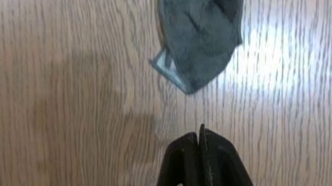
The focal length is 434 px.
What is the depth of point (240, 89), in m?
0.516
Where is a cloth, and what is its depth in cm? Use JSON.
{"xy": [200, 22], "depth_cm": 43.9}
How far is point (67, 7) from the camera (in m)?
0.505
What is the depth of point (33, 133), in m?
0.535
